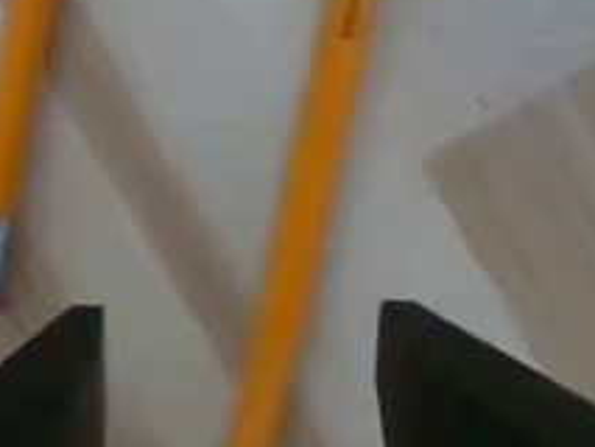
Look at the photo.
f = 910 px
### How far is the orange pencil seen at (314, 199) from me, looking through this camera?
~14.7cm.

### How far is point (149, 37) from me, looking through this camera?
~14.4cm.

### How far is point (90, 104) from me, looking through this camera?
~14.7cm.

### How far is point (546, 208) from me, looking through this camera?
~15.0cm.

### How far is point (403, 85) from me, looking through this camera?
~14.6cm.

